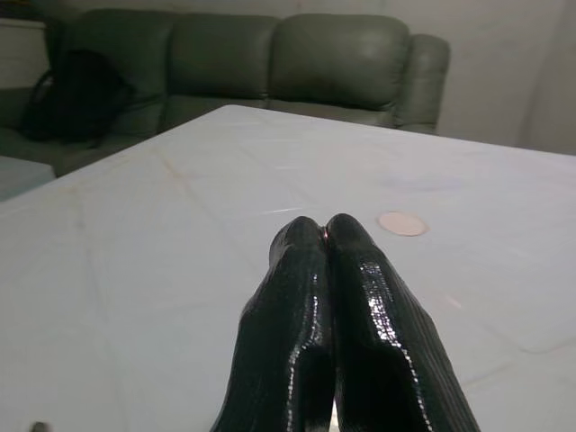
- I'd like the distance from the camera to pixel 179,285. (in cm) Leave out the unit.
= 26.4
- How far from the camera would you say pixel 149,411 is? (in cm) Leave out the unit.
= 17.9
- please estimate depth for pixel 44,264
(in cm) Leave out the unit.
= 27.6
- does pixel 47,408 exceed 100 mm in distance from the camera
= Yes.
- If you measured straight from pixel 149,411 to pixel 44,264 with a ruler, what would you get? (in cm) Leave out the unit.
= 16.2
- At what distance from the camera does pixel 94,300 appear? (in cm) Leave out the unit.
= 24.6
